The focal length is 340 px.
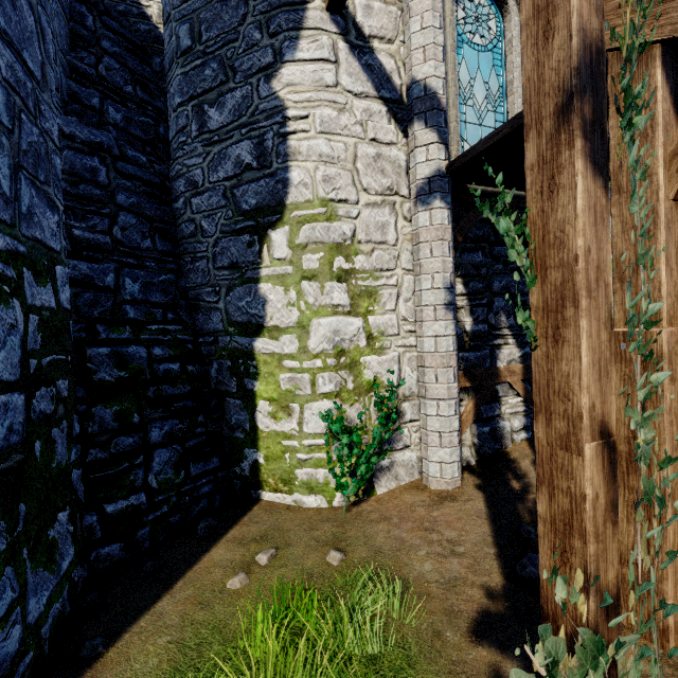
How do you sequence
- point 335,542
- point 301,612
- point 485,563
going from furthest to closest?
point 335,542 → point 485,563 → point 301,612

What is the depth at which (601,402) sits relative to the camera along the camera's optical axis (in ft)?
6.23

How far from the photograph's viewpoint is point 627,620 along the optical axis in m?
2.90

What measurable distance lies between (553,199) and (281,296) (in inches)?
156

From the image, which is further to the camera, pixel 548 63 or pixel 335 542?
pixel 335 542

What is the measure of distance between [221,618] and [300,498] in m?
2.11

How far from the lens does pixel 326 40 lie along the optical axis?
512 cm

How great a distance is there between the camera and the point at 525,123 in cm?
210

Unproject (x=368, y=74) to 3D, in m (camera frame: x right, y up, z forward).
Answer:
(0.46, 4.19, 5.38)

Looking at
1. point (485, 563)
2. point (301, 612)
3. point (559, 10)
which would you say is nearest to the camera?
point (559, 10)

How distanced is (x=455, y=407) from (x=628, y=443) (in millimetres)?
2566

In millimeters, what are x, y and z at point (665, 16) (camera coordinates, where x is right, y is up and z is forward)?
(2438, 2407, 2529)

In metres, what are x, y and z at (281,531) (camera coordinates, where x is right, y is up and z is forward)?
(-0.80, -2.66, 4.69)

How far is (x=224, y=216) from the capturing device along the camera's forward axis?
18.7 feet

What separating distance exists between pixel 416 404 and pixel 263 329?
9.34ft

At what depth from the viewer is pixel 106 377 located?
15.1ft

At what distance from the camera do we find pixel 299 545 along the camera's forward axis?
4371 millimetres

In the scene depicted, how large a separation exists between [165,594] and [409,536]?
2878mm

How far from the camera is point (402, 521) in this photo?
4.73 m

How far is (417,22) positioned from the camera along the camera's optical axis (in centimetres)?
517

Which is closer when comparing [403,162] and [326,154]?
[326,154]

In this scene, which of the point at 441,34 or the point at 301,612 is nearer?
the point at 301,612

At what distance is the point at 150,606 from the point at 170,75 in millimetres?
8158
